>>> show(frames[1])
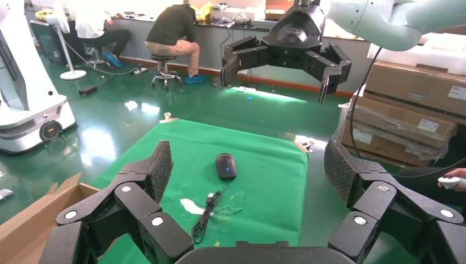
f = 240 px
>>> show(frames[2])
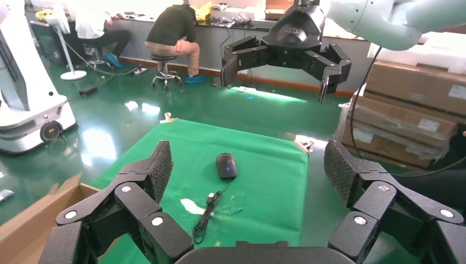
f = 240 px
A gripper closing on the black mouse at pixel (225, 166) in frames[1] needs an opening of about 6.1 centimeters.
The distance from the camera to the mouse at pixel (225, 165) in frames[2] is 75.6 centimeters.
